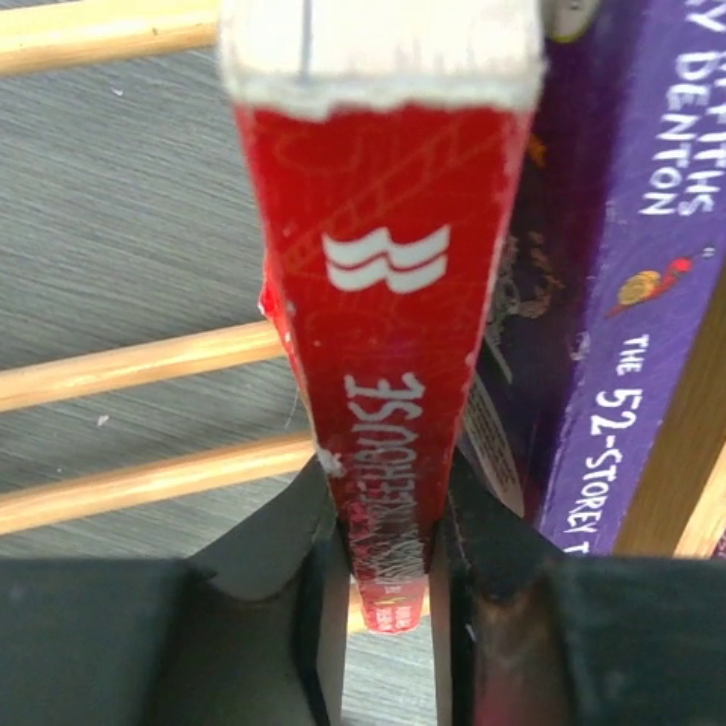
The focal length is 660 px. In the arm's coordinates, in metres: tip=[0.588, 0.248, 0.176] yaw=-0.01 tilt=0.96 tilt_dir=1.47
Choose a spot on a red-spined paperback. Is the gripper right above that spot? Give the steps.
Red-spined paperback: at (390, 303)
Spot straight below the gripper: (351, 436)
Error right in the image ≈ -0.010 m (as if seen from straight overhead; perspective puts the point's pixel right of the landing spot)
Error up in the image ≈ 0.017 m
Image right, in the arm's axes = (cos(yaw), sin(yaw)) = (cos(-0.01), sin(-0.01)) = (1.000, -0.010)
Image up, in the arm's axes = (-sin(yaw), cos(yaw)) = (0.010, 1.000)
Move = error right × image right + error up × image up = -0.010 × (1.000, -0.010) + 0.017 × (0.010, 1.000) = (-0.010, 0.017) m
Goal = tip + move = (0.588, 0.248) + (-0.010, 0.017) = (0.578, 0.265) m
Length of the move = √((-0.010)² + 0.017²) = 0.01972 m
Lined up (within 0.02 m)? 0.01972 < 0.02, so yes
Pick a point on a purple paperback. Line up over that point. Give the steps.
Purple paperback: at (639, 227)
Spot straight below the gripper: (351, 436)
Error right in the image ≈ 0.018 m
Error up in the image ≈ 0.027 m
Image right, in the arm's axes = (cos(yaw), sin(yaw)) = (cos(-0.01), sin(-0.01)) = (1.000, -0.010)
Image up, in the arm's axes = (-sin(yaw), cos(yaw)) = (0.010, 1.000)
Move = error right × image right + error up × image up = 0.018 × (1.000, -0.010) + 0.027 × (0.010, 1.000) = (0.018, 0.027) m
Goal = tip + move = (0.588, 0.248) + (0.018, 0.027) = (0.606, 0.275) m
Length of the move = √(0.018² + 0.027²) = 0.032 m
Already lined up (within 0.02 m)? 0.032 ≥ 0.02, so no
